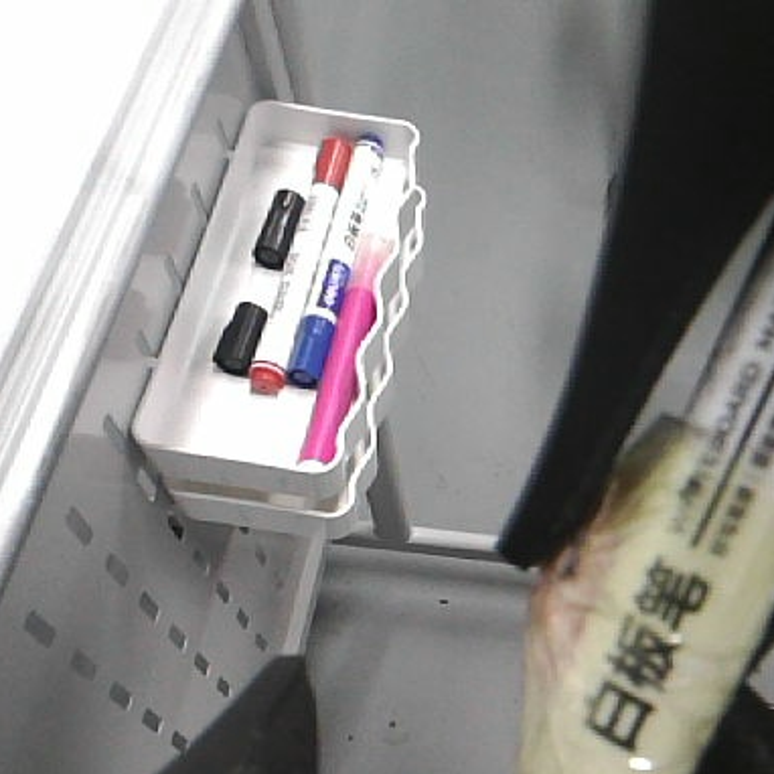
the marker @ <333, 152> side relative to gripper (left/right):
left
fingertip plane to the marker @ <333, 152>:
0.414 meters
